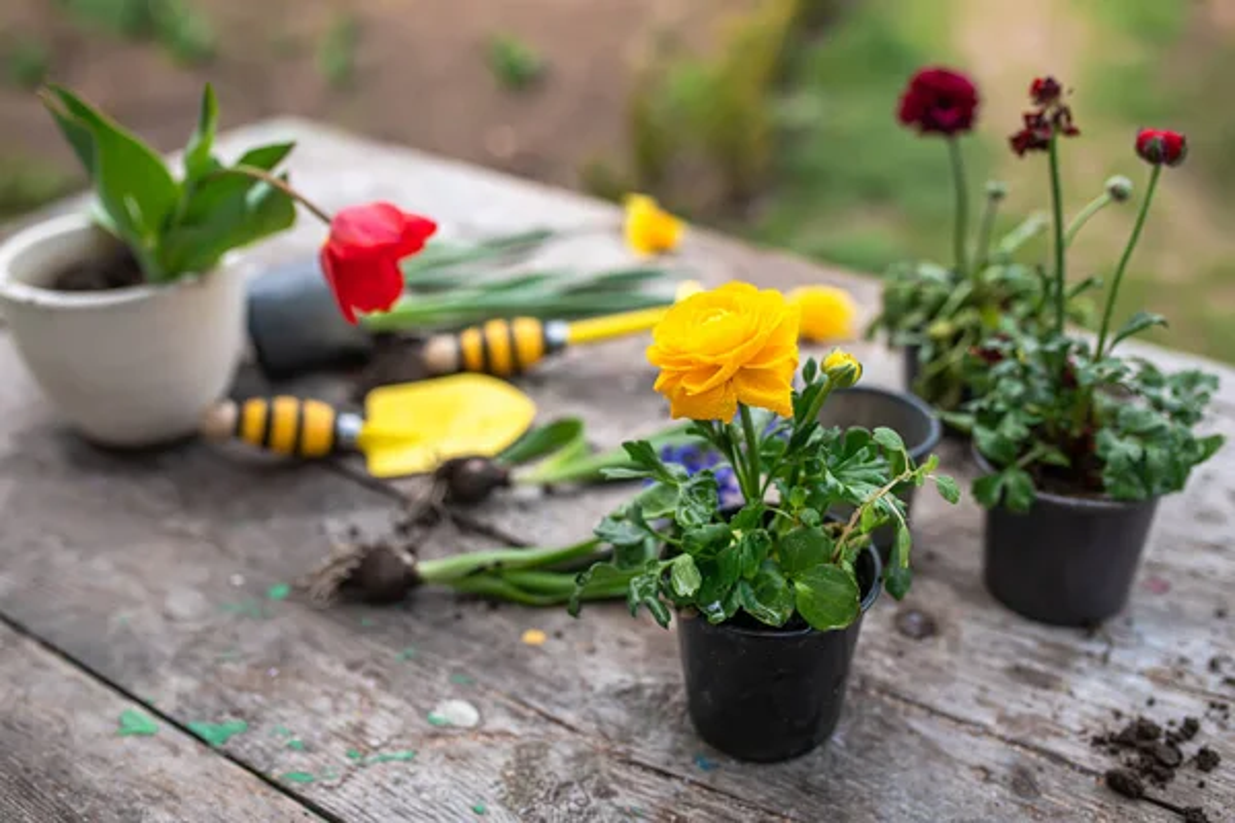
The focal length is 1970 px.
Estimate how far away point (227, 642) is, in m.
1.102
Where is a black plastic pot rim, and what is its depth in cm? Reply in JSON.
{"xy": [809, 628], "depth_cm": 96.6}
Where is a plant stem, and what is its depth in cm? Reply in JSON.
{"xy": [1059, 229], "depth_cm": 106.9}
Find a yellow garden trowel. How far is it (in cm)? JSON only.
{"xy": [383, 424], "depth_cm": 127.9}
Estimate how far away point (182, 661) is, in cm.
108.8
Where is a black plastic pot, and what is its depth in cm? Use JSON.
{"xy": [770, 680], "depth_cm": 98.4}
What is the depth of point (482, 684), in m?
1.063
